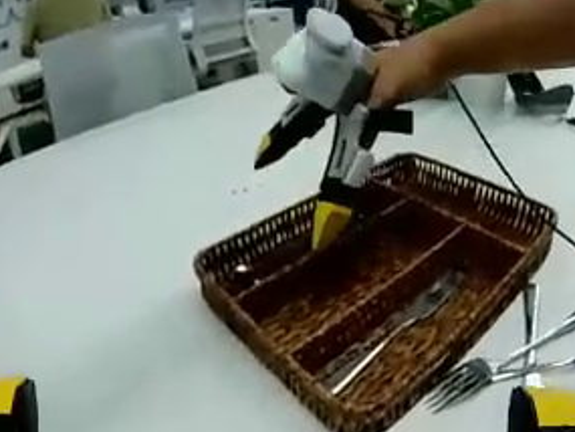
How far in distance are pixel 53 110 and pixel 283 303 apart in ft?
3.385

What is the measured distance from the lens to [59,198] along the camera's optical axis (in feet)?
2.327

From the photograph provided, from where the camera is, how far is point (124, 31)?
1.146 metres

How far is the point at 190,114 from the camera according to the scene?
1.026m

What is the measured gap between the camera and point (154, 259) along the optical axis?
534mm

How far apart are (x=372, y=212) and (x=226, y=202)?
0.219 meters

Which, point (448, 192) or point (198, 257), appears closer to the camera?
point (198, 257)

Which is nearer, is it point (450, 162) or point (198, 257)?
point (198, 257)

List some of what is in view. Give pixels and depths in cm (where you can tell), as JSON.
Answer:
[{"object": "tabletop", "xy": [113, 265], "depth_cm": 52.8}, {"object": "basket", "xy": [380, 285]}]

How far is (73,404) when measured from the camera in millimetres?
343

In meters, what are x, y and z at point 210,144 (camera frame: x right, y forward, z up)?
(-0.154, 0.836, 0.142)

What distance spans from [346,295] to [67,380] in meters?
0.305

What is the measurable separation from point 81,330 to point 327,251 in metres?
0.290

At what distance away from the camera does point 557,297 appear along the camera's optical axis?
39.2 cm

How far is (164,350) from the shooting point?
40.3 cm

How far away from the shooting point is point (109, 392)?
14.10 inches

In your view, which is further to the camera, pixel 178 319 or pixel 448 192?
pixel 448 192

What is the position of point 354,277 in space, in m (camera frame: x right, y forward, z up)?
(0.074, 0.467, -0.069)
